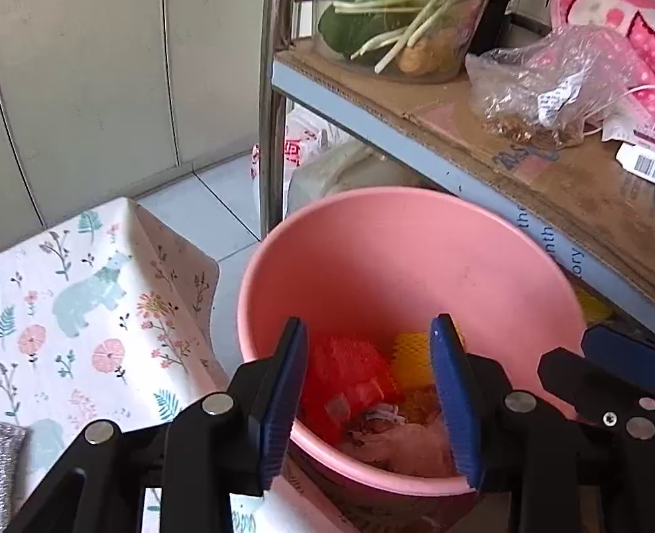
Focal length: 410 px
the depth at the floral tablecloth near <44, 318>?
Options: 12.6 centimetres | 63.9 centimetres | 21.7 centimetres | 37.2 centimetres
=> 21.7 centimetres
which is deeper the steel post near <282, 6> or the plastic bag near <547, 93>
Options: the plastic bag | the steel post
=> the steel post
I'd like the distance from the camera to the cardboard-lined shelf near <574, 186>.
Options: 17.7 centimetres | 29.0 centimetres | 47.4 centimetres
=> 29.0 centimetres
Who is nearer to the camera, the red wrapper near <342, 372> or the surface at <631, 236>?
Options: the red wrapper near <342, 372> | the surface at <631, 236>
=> the surface at <631, 236>
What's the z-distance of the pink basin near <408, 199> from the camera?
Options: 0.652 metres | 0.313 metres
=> 0.313 metres
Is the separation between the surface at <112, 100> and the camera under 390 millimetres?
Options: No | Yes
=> No
